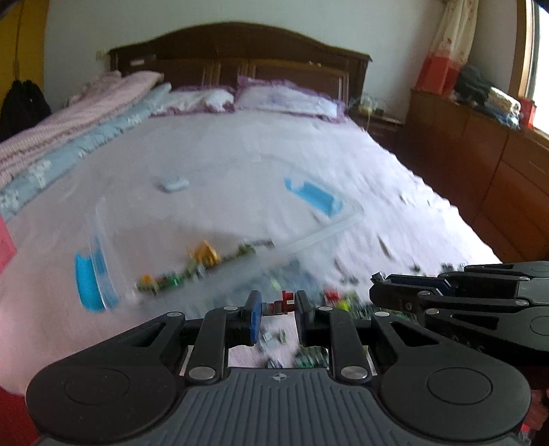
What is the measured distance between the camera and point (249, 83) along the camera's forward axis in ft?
5.436

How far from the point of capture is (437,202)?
0.688 meters

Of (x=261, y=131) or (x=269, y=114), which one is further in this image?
(x=269, y=114)

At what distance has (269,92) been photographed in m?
1.631

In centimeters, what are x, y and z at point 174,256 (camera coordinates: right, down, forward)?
(-16.1, 5.2, 39.2)

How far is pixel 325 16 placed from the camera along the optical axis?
1503mm

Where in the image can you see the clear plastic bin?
[218, 237]

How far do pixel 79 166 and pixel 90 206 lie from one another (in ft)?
1.189

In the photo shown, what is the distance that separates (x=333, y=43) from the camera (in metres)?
1.632

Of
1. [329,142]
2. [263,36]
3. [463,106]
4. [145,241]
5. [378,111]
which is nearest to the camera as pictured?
[145,241]

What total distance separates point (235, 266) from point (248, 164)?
0.446 meters

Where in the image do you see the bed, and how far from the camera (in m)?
(308,164), 0.793 m

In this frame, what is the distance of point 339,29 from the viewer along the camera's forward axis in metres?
1.563

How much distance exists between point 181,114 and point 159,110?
172 millimetres

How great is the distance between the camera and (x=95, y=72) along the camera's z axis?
1.588m

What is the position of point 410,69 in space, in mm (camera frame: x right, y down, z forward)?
(1161, -1353, 1723)

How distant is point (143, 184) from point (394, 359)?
665mm

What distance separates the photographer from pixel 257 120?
4.189 feet

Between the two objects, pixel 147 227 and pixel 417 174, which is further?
pixel 417 174
